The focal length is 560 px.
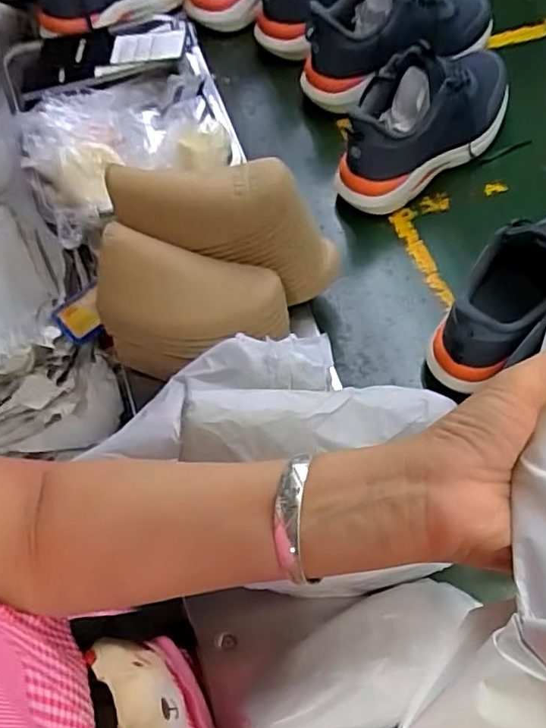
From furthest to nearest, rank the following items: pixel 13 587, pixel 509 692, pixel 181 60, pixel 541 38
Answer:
pixel 541 38
pixel 181 60
pixel 13 587
pixel 509 692

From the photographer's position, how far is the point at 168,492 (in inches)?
10.64

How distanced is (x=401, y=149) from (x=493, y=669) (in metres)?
0.731

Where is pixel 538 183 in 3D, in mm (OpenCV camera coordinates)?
(401, -255, 864)

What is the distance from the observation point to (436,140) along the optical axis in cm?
80.5

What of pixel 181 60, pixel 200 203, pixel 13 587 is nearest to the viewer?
pixel 13 587

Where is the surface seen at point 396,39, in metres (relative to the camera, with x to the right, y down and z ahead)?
(0.191, -0.448, 0.915)

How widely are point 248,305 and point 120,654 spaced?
1.194 feet

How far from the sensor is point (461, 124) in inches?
32.53

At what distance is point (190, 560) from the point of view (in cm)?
26.1

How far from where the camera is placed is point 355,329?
740mm

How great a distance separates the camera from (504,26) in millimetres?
1044

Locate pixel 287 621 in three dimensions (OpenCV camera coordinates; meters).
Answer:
(0.015, 0.276, 0.559)

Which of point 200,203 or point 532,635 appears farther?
point 200,203

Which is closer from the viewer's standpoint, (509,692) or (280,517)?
(509,692)

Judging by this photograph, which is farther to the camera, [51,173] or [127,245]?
[51,173]

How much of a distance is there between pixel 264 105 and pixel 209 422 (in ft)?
2.547

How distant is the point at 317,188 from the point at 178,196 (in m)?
0.433

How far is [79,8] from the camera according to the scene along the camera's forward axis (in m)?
1.065

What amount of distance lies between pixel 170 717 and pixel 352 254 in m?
0.645

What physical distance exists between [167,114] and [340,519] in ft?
2.354

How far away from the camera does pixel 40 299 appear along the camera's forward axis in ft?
2.896

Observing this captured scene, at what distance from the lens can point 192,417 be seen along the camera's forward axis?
0.376m
